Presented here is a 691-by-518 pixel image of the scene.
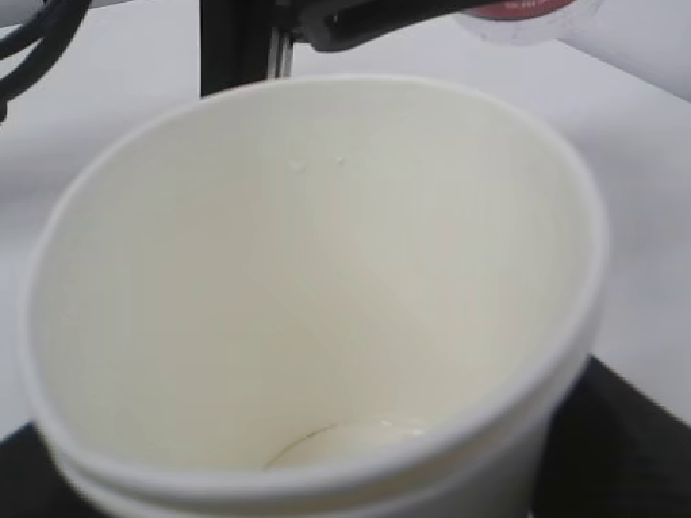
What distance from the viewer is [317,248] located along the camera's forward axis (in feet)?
0.421

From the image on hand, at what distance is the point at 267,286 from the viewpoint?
0.423 feet

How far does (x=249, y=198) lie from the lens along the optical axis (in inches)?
4.69

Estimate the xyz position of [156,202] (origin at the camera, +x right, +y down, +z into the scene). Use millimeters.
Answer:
(-31, -9, 109)

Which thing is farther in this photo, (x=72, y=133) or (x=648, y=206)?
(x=72, y=133)

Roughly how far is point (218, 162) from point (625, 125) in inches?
11.94

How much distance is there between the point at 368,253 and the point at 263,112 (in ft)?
0.112

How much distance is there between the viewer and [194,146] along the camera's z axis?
0.111 metres

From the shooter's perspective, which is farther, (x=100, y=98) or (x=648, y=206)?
(x=100, y=98)

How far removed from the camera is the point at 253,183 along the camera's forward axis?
0.118 meters

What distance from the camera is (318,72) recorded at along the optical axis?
45.3 centimetres

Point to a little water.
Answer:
[363, 438]

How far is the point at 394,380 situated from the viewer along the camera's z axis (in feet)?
0.477

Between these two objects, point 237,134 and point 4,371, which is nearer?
point 237,134

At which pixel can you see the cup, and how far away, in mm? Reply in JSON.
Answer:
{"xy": [323, 326], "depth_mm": 138}

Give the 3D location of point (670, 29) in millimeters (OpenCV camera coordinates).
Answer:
(189, -134, 380)

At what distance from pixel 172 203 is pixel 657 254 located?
226 mm

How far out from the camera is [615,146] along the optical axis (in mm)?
340
